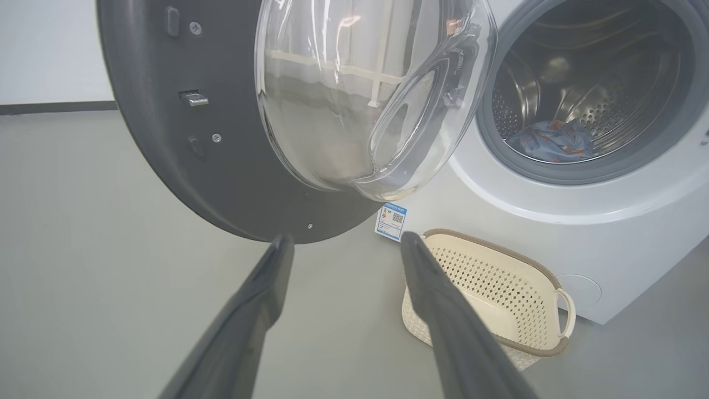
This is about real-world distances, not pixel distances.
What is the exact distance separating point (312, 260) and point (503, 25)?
0.595 m

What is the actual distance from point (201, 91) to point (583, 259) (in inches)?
26.39

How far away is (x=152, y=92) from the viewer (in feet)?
0.515

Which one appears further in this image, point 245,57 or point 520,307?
point 520,307

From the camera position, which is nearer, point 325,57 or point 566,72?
point 325,57

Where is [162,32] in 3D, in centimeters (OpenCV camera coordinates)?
(-11.0, -9.3, 14.8)

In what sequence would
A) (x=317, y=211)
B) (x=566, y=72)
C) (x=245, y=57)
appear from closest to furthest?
(x=245, y=57) < (x=317, y=211) < (x=566, y=72)

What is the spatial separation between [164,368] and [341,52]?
0.547 metres

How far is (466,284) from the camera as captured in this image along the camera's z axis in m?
0.624

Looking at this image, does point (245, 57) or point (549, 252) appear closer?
point (245, 57)

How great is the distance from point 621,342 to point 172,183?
2.795 feet

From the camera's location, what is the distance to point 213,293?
556 millimetres

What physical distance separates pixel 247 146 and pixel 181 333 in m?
0.457

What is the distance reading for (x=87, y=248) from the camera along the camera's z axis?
0.606m

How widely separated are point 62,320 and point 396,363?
623mm

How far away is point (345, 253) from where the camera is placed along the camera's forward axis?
0.687 metres

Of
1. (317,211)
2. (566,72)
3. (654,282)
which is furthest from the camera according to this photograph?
(566,72)

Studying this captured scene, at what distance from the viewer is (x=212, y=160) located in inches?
7.94

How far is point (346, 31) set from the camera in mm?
197

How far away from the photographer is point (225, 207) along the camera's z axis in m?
0.230

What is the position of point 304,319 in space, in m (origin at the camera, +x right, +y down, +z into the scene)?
(-0.100, 0.252, 0.534)

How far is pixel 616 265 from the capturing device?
0.487 m

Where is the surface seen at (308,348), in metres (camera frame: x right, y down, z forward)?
(-0.085, 0.284, 0.486)
